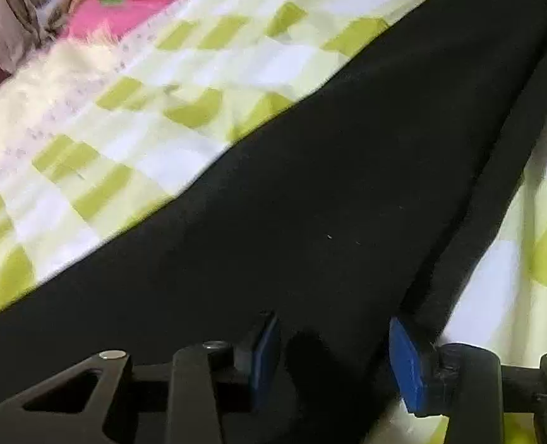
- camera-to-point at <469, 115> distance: 19 cm
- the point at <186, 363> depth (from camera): 10 cm
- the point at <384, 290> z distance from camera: 17 cm
